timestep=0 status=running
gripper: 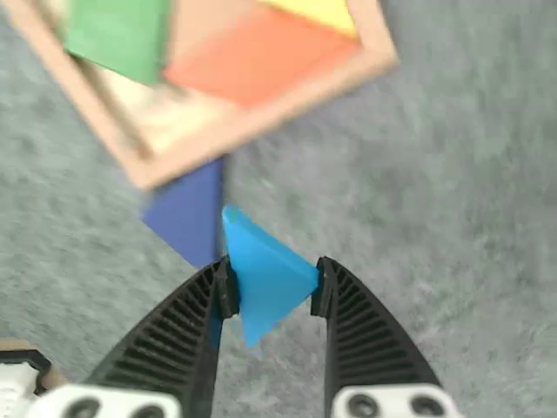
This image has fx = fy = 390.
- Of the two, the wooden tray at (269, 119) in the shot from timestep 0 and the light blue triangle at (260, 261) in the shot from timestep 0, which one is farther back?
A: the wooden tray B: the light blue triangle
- A
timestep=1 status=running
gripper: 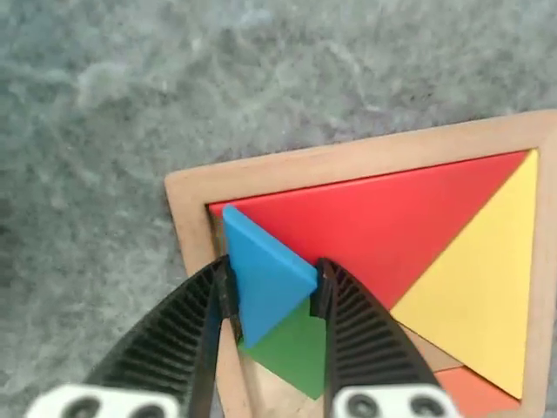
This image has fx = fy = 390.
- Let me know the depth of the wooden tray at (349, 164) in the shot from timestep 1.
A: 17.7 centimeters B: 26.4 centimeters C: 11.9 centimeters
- C
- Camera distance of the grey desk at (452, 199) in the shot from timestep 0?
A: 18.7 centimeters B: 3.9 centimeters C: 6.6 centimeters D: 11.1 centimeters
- A
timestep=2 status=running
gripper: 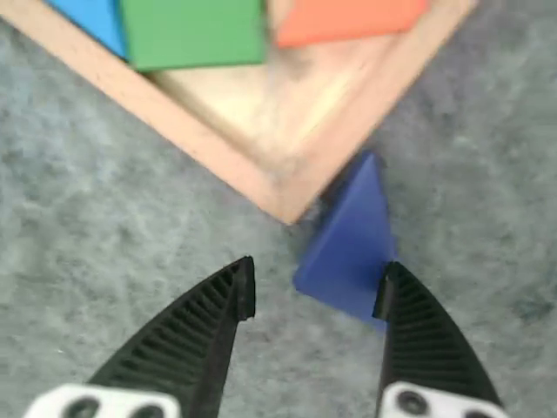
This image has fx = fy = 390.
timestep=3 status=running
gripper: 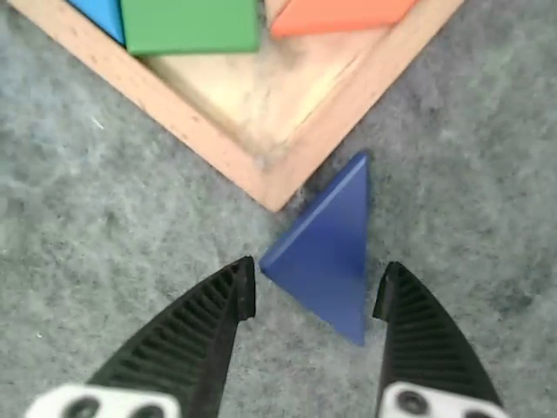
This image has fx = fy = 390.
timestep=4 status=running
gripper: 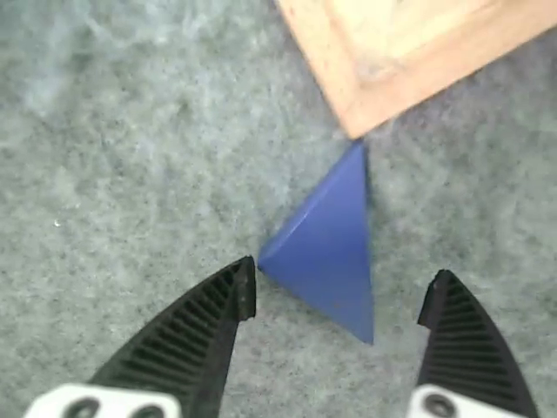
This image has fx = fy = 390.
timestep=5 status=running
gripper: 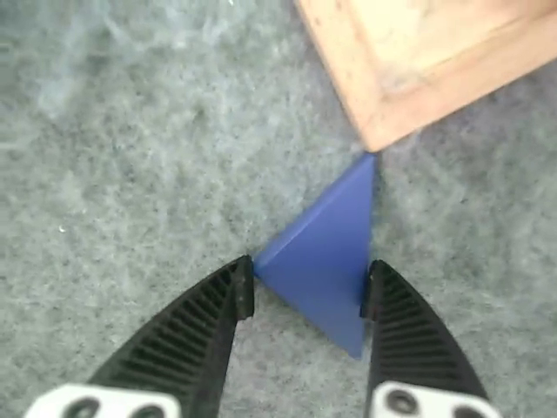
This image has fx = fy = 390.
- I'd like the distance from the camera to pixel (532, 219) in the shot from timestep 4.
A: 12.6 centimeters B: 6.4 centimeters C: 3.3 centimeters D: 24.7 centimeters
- A
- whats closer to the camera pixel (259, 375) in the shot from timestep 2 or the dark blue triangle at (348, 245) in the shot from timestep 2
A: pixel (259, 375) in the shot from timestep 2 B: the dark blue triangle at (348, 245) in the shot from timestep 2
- B
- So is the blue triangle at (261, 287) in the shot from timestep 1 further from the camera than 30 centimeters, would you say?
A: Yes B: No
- B
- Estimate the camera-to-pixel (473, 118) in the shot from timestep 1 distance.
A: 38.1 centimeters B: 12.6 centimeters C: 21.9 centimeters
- B
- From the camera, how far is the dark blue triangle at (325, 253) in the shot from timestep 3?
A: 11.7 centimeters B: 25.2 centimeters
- A
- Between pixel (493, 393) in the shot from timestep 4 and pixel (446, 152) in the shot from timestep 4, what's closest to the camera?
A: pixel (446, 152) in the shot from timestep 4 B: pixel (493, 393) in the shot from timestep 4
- B
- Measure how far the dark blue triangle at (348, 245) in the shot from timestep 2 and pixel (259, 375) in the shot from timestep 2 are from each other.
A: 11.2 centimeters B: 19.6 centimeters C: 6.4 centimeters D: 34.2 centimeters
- C
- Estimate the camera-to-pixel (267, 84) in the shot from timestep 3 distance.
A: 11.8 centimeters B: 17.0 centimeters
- A
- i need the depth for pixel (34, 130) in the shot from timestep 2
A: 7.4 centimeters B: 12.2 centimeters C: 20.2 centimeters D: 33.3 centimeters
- B
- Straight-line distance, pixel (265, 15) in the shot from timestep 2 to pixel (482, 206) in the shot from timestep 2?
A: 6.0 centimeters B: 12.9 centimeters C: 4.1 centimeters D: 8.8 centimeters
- D
